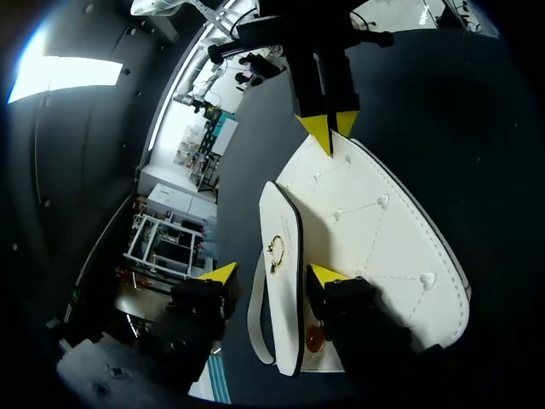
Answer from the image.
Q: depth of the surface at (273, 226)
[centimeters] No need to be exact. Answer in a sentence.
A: The surface at (273, 226) lies at roughly 16 cm from the camera.
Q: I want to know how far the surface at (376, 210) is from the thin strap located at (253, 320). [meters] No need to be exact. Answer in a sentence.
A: The direct distance between the surface at (376, 210) and the thin strap located at (253, 320) works out to 0.23 m.
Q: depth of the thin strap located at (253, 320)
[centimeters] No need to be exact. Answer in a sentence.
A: From where the picture was taken, the thin strap located at (253, 320) is about 22 cm away.
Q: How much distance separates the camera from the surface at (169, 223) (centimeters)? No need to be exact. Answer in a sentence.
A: Measured from the camera, the surface at (169, 223) is 390 cm away.
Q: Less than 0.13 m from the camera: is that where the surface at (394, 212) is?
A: yes
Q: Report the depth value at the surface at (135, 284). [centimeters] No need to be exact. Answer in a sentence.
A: The range from the camera to the surface at (135, 284) is 258 cm.
